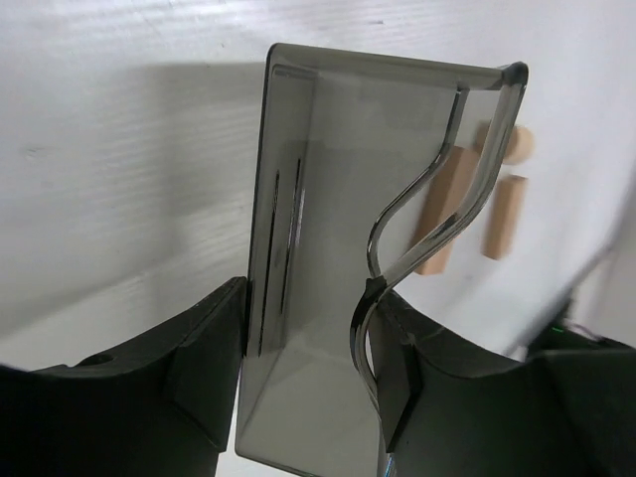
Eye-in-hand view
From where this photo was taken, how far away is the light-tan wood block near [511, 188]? I'd say 32.8cm.
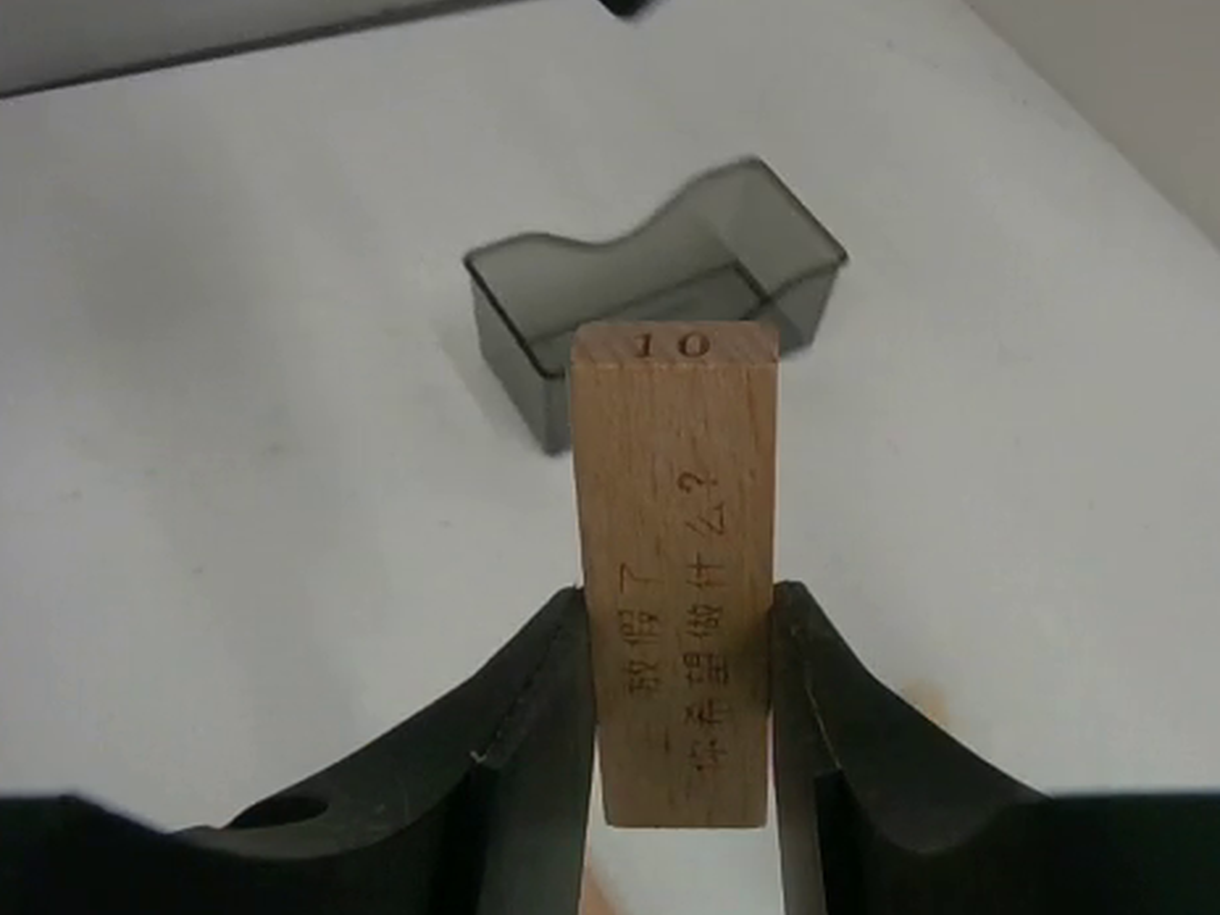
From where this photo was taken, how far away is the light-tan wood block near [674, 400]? I'd say 12.6cm.
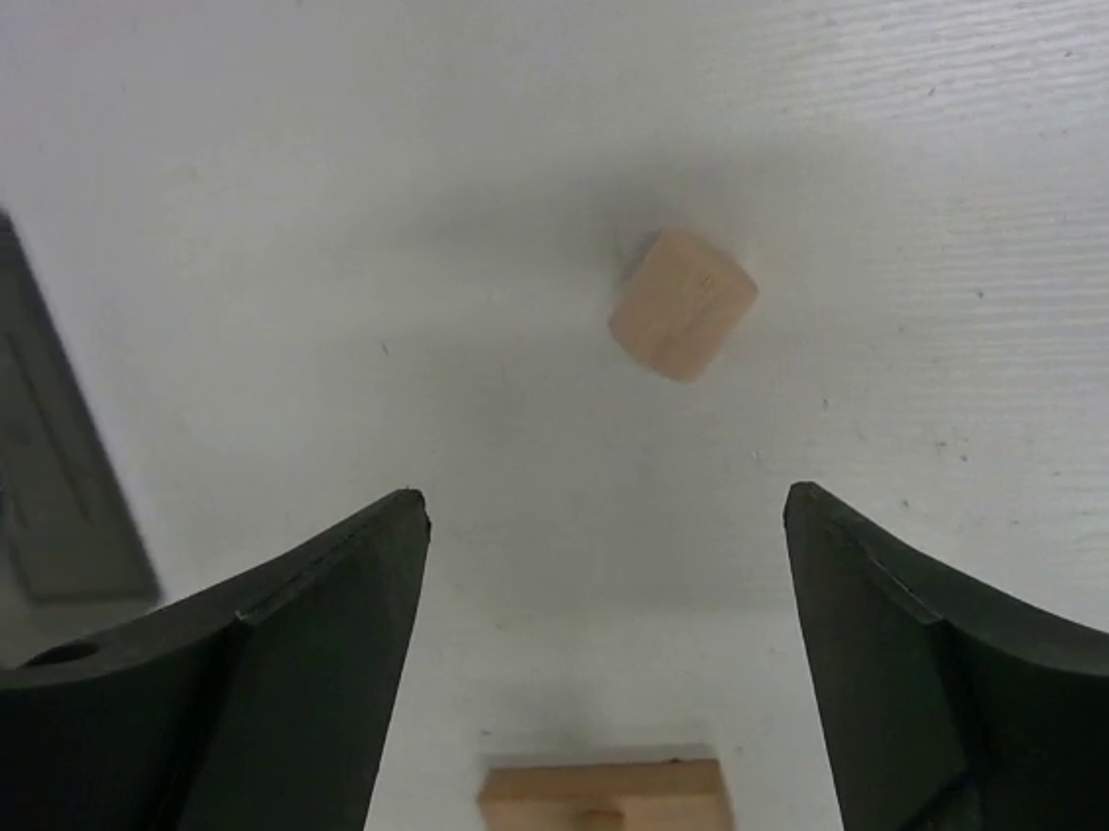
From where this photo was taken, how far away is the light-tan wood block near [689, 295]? I'd say 19.8cm.
